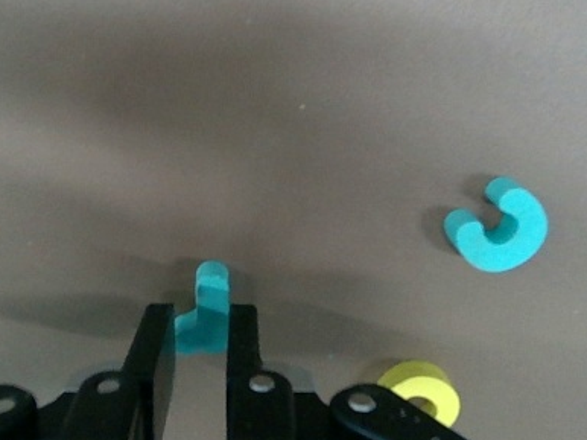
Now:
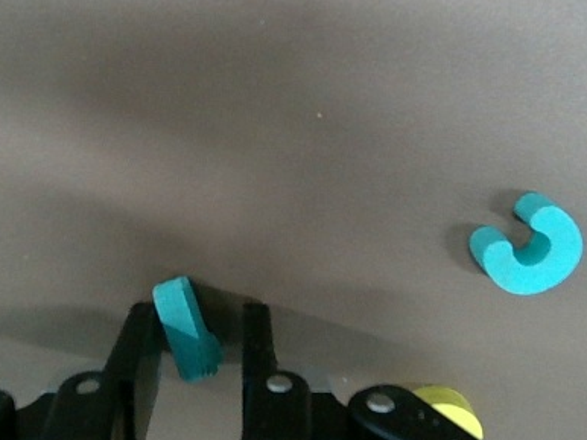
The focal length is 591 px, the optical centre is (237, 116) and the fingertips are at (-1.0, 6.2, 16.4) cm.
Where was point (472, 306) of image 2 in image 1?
[447, 284]
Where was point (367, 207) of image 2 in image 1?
[348, 193]
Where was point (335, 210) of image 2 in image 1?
[318, 197]
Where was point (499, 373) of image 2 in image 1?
[474, 347]
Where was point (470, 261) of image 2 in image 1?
[445, 241]
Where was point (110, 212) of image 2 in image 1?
[110, 202]
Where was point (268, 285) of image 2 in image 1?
[256, 269]
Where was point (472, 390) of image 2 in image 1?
[449, 363]
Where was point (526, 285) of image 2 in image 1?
[497, 263]
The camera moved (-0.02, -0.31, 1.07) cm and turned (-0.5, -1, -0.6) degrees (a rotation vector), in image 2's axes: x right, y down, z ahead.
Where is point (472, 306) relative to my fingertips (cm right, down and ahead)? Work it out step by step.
In image 1: (447, 284)
Lens distortion: small
Without the rotation = (447, 284) rotated by (0.5, 1, 0.6) degrees = (456, 282)
Parallax in y = 282 − 306 = -24 px
Pixels from centre = 282 − 116 = 166 px
Depth = (focal length × move down − pixels from centre × move ahead) ÷ parallax = (591 × (-0.31) − 166 × 1.07) ÷ (-24) = (-183.21 − 177.62) ÷ (-24) = -360.83 ÷ (-24) = 15.0 cm
Right of the camera = (x − centre x) × depth ÷ focal length = (472 − 237) × 15.0 ÷ 591 = 6.0 cm
Down from the camera = (y − centre y) × depth ÷ focal length = (306 − 116) × 15.0 ÷ 591 = 4.8 cm
Offset = (right, down, depth) − fingertips = (6.0, 4.8, 15.0) − (-1.0, 6.2, 16.4) = (7.0, -1.4, -1.4) cm
Would closing now pinch that exact spot? no
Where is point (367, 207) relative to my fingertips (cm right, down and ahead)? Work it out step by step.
In image 1: (348, 193)
Lens distortion: small
Without the rotation = (348, 193) rotated by (0.5, 1, 0.6) degrees = (358, 189)
Parallax in y = 189 − 207 = -18 px
Pixels from centre = 189 − 116 = 73 px
Depth = (focal length × move down − pixels from centre × move ahead) ÷ parallax = (591 × (-0.31) − 73 × 1.07) ÷ (-18) = (-183.21 − 78.11) ÷ (-18) = -261.32 ÷ (-18) = 14.5 cm
Right of the camera = (x − centre x) × depth ÷ focal length = (367 − 237) × 14.5 ÷ 591 = 3.2 cm
Down from the camera = (y − centre y) × depth ÷ focal length = (207 − 116) × 14.5 ÷ 591 = 2.2 cm
Offset = (right, down, depth) − fingertips = (3.2, 2.2, 14.5) − (-1.0, 6.2, 16.4) = (4.2, -4.0, -1.9) cm
Would closing now pinch that exact spot? no
